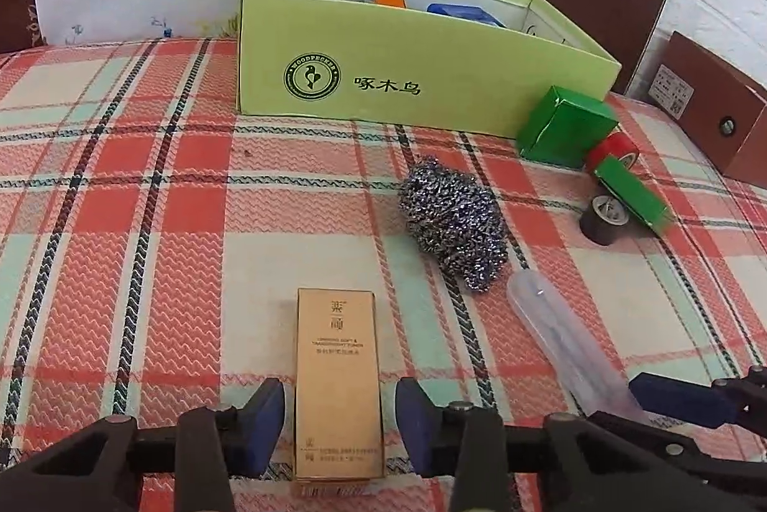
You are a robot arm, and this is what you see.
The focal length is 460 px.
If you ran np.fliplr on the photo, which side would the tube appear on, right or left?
left

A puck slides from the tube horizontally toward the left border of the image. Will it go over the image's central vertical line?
yes

